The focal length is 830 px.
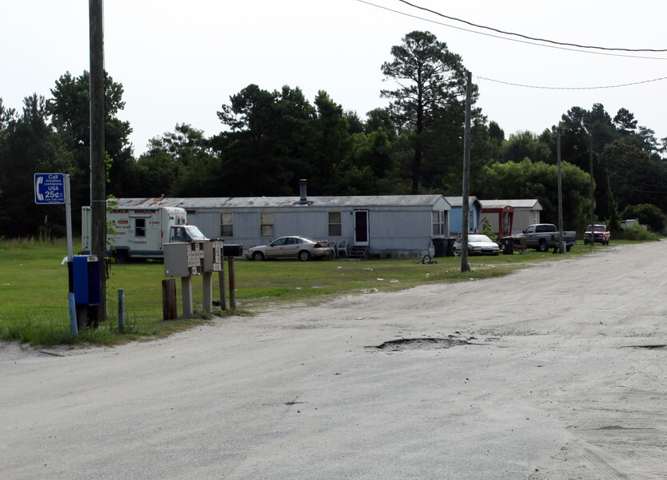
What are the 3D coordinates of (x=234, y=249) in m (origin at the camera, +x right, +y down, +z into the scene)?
(-5.59, 0.53, 46.92)

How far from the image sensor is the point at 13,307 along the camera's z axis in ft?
62.3

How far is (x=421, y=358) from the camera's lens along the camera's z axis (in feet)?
39.5

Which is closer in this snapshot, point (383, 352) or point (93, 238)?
point (383, 352)

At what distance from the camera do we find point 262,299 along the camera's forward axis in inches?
859

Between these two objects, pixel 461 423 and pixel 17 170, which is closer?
pixel 461 423

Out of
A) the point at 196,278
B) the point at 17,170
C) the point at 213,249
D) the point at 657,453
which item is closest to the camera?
the point at 657,453

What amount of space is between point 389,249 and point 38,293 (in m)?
25.9

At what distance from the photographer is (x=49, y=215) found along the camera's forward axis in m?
72.6

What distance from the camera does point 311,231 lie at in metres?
47.2

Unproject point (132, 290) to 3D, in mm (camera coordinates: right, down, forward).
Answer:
(-6019, 1521, 24854)

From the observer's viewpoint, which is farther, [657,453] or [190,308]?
[190,308]

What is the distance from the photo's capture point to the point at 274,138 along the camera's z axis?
240 feet

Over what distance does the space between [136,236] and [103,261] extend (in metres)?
27.9

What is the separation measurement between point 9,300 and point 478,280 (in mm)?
15810

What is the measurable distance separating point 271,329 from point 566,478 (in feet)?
33.0

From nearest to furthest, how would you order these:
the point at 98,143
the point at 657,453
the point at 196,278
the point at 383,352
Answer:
the point at 657,453 → the point at 383,352 → the point at 98,143 → the point at 196,278

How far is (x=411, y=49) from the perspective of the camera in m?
76.1

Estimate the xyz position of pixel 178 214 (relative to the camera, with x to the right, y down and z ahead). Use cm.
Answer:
(-800, -133, 4298)

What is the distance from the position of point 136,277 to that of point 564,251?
99.1 feet

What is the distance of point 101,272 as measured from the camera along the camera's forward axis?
14.8 meters

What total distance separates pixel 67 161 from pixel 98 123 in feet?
192

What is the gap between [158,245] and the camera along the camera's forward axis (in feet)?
137
